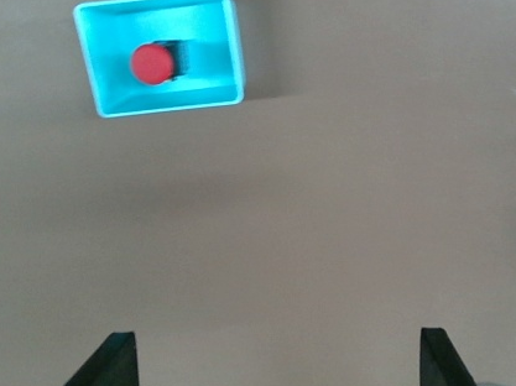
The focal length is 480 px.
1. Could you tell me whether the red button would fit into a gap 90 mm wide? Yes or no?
yes
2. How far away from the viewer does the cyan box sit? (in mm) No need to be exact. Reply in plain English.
The cyan box sits about 484 mm away.
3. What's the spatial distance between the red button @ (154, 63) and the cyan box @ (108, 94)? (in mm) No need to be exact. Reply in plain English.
74 mm
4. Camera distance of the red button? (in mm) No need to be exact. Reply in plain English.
446 mm from the camera.
